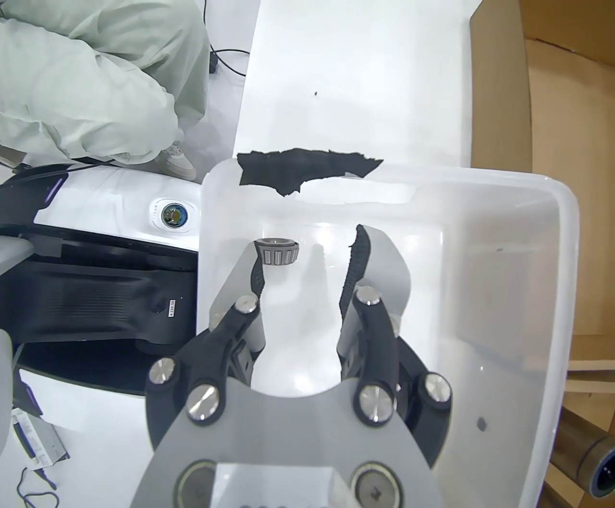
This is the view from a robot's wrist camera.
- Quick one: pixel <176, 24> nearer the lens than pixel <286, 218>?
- no
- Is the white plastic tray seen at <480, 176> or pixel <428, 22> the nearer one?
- the white plastic tray seen at <480, 176>
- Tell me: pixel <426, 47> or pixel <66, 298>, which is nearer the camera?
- pixel <426, 47>
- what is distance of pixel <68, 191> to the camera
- 0.44 m
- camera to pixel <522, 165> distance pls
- 0.15 m
